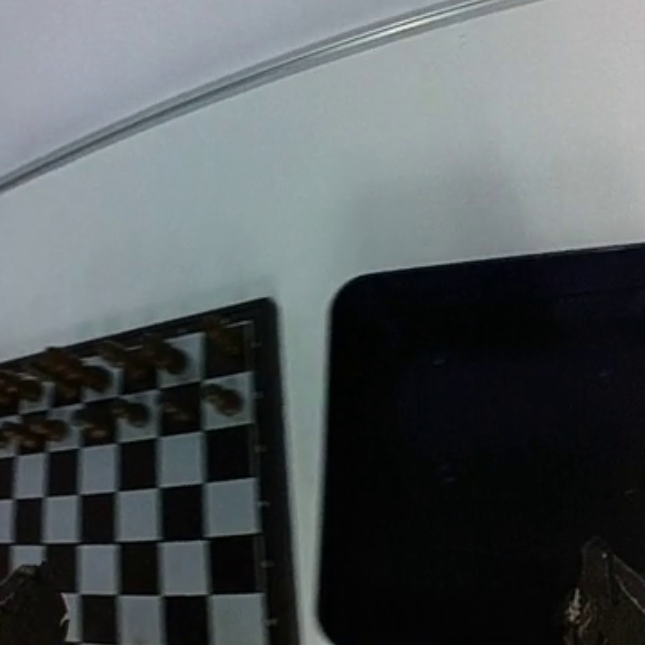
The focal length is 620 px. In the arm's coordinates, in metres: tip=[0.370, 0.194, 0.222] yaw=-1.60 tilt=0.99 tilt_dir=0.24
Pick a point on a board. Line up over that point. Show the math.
Board: at (155, 519)
Spot straight below the gripper: (487, 582)
Offset right in the image ~ -0.188 m
Offset up in the image ~ 0.041 m
Image right, in the arm's axes = (cos(yaw), sin(yaw)) = (cos(-1.60), sin(-1.60)) = (-0.029, -1.000)
Image up, in the arm's axes = (-sin(yaw), cos(yaw)) = (1.000, -0.029)
Move = offset right * image right + offset up * image up = -0.188 * (-0.029, -1.000) + 0.041 * (1.000, -0.029) = (0.046, 0.187) m
Target = tip + move = (0.370, 0.194) + (0.046, 0.187) = (0.416, 0.381) m
Length of the move = sqrt(0.046**2 + 0.187**2) = 0.193 m
Lined up to begin with (within 0.02 m)? 0.193 >= 0.02, so no
